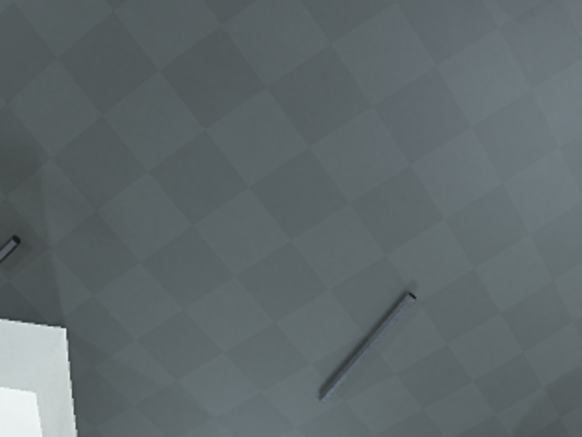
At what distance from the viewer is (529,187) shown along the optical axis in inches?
7.86

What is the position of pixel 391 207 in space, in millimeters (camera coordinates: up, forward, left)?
(4, 202, -33)

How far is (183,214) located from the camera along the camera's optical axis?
0.201 m

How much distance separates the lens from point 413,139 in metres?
0.192

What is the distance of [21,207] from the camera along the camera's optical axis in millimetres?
199

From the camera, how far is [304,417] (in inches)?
9.38

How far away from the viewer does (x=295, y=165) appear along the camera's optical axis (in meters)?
0.195

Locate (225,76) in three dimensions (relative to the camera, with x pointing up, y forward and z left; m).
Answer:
(0.043, 0.183, 0.020)

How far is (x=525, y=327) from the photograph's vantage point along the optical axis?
0.733ft

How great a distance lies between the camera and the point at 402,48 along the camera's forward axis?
0.592ft

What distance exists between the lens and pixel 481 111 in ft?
0.619
